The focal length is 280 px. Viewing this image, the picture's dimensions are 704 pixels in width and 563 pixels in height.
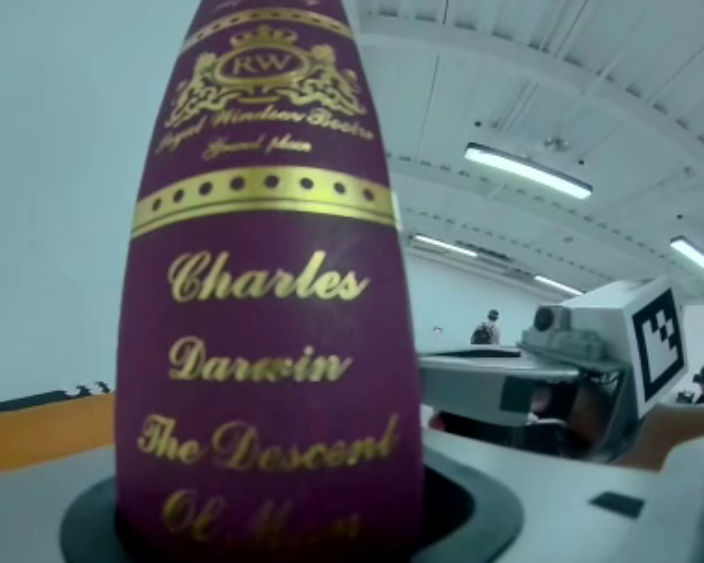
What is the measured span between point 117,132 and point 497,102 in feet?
8.236

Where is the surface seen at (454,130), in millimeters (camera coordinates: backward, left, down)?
(-2500, -1012, -1420)

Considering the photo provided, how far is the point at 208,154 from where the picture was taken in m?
0.061

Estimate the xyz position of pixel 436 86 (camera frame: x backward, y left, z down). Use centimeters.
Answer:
(-201.1, -72.4, -154.7)

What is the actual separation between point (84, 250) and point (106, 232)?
0.079 meters

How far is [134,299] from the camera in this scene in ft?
0.189

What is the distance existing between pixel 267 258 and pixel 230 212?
0.046 ft

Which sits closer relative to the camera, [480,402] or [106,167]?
[480,402]

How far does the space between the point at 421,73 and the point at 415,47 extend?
1.558 feet

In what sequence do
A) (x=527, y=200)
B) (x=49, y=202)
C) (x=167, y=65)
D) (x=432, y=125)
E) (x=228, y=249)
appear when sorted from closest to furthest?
(x=228, y=249)
(x=49, y=202)
(x=167, y=65)
(x=432, y=125)
(x=527, y=200)

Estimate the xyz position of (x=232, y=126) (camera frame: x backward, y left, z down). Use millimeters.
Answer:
(-64, 30, -41)

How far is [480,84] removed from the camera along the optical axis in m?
1.845

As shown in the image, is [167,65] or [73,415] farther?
[167,65]

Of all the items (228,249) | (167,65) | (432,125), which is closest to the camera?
(228,249)

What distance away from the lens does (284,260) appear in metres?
0.059

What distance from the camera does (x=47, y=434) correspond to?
0.299m

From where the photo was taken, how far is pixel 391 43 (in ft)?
4.903

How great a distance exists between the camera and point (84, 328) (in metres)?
0.520

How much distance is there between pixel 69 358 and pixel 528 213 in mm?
4174

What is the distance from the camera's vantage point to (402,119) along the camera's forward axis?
8.384 ft

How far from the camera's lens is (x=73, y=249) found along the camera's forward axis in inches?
17.96

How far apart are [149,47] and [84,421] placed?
953 mm
